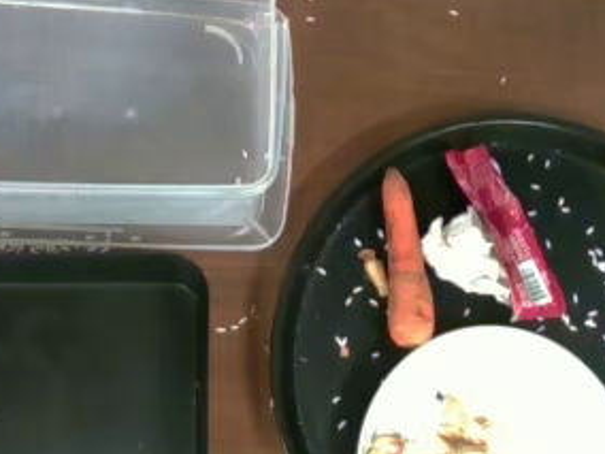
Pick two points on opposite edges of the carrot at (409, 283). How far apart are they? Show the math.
True span ~ 11.9 cm
Endpoints: (404, 177), (412, 345)
Span in pixels = sqrt((412 - 404)**2 + (345 - 177)**2) = 168 px
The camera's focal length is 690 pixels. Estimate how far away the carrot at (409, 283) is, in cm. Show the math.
Depth = focal length * true span / span in pixels = 690 * 11.9 / 168 = 48.9 cm
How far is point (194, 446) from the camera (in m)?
0.440
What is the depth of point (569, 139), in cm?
51.6
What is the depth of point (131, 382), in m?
0.444
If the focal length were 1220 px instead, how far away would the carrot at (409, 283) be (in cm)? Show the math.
Depth = focal length * true span / span in pixels = 1220 * 11.9 / 168 = 86.4 cm
